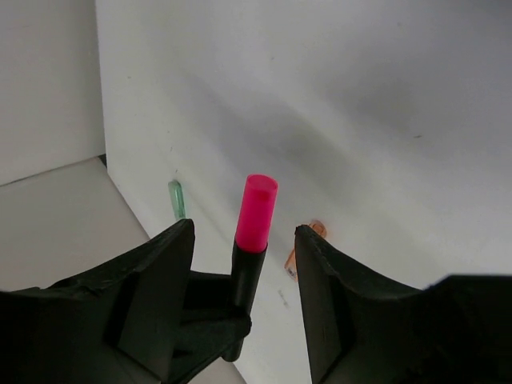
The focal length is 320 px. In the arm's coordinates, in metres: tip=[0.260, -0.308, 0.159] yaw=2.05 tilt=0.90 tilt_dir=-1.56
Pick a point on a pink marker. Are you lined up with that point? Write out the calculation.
Pink marker: pixel (260, 194)
Going straight down, the gripper lands at: (252, 225)
Gap right in the picture ≈ -0.001 m
Gap up in the picture ≈ 0.015 m
Picture right, in the arm's axes = (cos(yaw), sin(yaw)) = (cos(2.05), sin(2.05)) = (-0.461, 0.887)
Picture up, in the arm's axes = (-sin(yaw), cos(yaw)) = (-0.887, -0.461)
Move = gap right × picture right + gap up × picture up = -0.001 × (-0.461, 0.887) + 0.015 × (-0.887, -0.461) = (-0.013, -0.008) m
Goal = tip + move = (0.260, -0.308) + (-0.013, -0.008) = (0.247, -0.316) m
Length of the move = √((-0.013)² + (-0.008)²) = 0.015 m
Lined up (within 0.02 m)? 0.015 < 0.02, so yes
